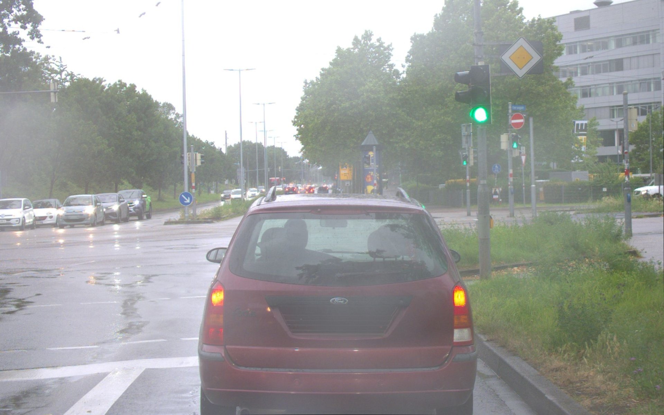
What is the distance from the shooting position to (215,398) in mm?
6421

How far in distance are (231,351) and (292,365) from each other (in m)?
0.36

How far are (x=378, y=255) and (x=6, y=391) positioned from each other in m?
3.82

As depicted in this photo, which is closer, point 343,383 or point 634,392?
point 343,383

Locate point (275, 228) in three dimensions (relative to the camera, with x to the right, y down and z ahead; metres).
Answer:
(-0.29, 0.14, 6.43)

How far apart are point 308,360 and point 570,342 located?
372 centimetres

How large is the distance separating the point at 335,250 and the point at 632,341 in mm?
3966

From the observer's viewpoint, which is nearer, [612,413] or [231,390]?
[231,390]

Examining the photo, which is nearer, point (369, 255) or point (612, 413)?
point (369, 255)

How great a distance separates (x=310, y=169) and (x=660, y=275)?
7.74m

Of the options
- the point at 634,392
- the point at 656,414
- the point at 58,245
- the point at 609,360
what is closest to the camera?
the point at 656,414

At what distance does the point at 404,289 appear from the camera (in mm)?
6468

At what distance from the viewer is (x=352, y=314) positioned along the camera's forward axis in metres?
6.43

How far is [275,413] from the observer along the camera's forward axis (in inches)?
252

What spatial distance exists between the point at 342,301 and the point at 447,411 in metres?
0.85

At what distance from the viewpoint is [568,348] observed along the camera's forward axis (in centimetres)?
942

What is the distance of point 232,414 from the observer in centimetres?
644

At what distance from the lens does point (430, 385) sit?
6391 millimetres

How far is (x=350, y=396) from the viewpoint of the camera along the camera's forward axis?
251 inches

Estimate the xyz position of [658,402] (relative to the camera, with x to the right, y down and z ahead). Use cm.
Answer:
(207, 125, 745)

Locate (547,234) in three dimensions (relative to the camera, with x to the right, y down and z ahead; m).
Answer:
(3.96, 0.57, 21.59)

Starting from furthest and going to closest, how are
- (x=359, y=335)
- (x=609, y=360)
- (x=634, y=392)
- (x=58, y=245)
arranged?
1. (x=58, y=245)
2. (x=609, y=360)
3. (x=634, y=392)
4. (x=359, y=335)

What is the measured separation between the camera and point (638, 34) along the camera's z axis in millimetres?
6502
